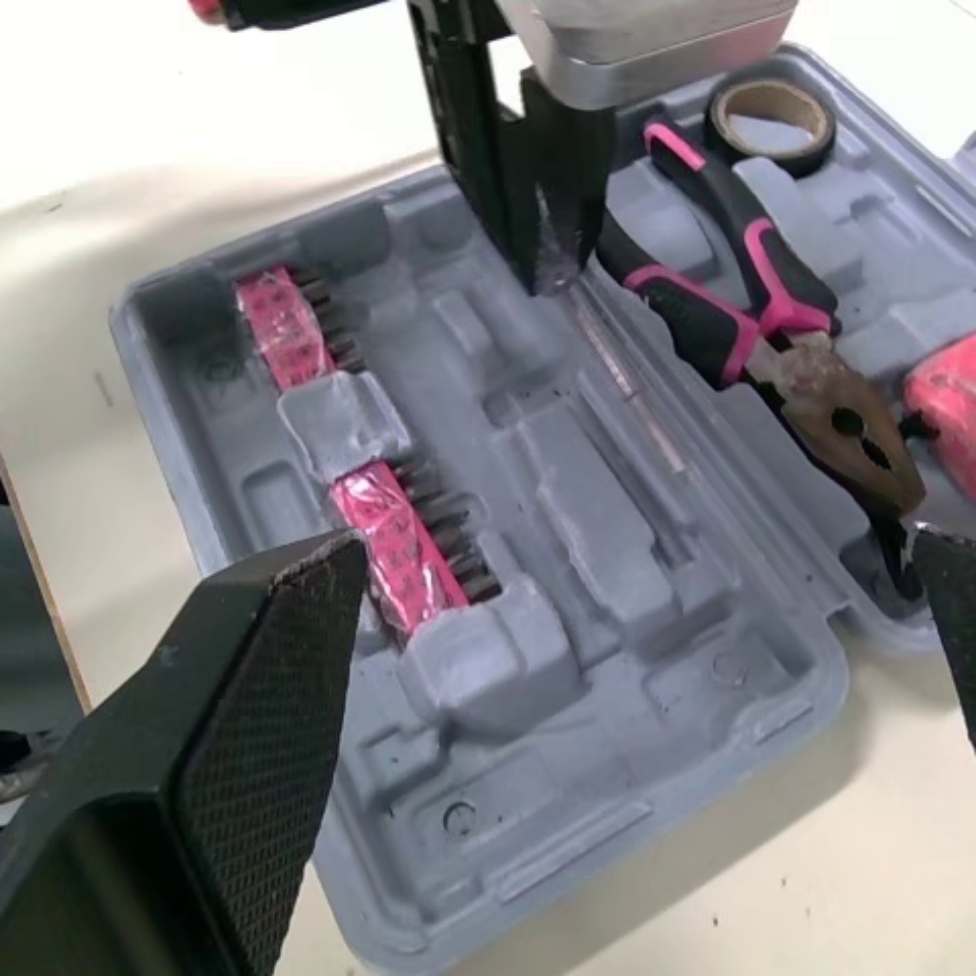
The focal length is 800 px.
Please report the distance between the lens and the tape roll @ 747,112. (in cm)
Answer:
27.8
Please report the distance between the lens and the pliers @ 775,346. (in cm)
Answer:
22.9
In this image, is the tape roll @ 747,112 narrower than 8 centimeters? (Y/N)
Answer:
Y
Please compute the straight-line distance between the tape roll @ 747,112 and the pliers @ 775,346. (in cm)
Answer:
10.4
